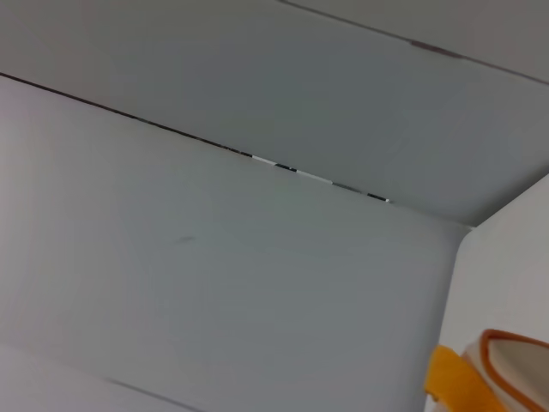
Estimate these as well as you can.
Q: distance between the spot at pixel (250, 109) and the spot at pixel (63, 187), in m? Answer in JSON. Answer: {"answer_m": 0.365}
How far from the spot at pixel (252, 260) is the spot at pixel (79, 151), in m? Answer in JSON. Answer: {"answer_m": 0.363}
In this picture, how far from the camera is the spot at pixel (252, 260), in m? Answer in JSON. Answer: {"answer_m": 0.867}
Compute the depth of the spot at pixel (250, 109) in camera coordinates. Report lengths in m. Answer in JSON. Answer: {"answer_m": 0.776}
Where along the depth axis is the spot at pixel (52, 303), counting from the camera, in m? Answer in JSON. Answer: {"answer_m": 0.834}
What's the depth of the spot at pixel (79, 151) in this frame, in m? Answer in JSON. Answer: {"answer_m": 0.918}
Any idea how far the spot at pixel (380, 179) is from the spot at pixel (52, 303), in m? Answer in JSON. Answer: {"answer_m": 0.559}
Would you say the spot at pixel (380, 179) sits under 2 metres away from the camera? Answer in JSON. Answer: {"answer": true}
